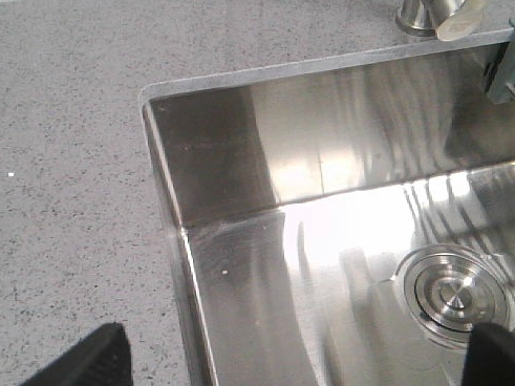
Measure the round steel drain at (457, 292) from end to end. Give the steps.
Real span ≈ 11.2 cm
Endpoints: (407, 301), (502, 285)
Span in pixels = √((502 − 407)² + (301 − 285)²) = 96 px
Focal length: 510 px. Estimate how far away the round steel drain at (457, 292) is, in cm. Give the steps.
Depth = focal length × real span ÷ span in pixels = 510 × 11.2 ÷ 96 = 59.5 cm
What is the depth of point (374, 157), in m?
0.60
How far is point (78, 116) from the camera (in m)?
0.43
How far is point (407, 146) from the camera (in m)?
0.60
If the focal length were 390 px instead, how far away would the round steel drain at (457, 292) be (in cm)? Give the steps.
Depth = focal length × real span ÷ span in pixels = 390 × 11.2 ÷ 96 = 45.5 cm
